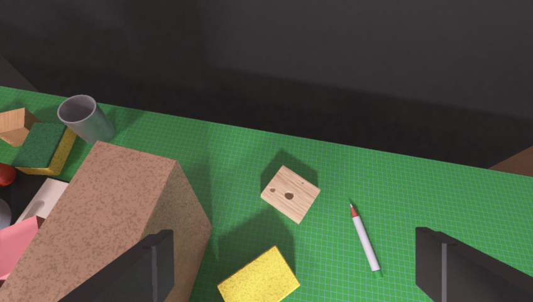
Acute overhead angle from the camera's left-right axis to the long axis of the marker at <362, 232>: 77 degrees
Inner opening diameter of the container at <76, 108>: 5.5 cm
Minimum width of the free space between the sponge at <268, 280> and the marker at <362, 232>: 12.5 cm
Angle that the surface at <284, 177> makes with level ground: 0 degrees
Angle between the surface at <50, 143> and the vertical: 90 degrees
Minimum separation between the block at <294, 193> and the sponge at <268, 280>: 5.9 cm
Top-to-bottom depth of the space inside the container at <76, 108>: 7.6 cm
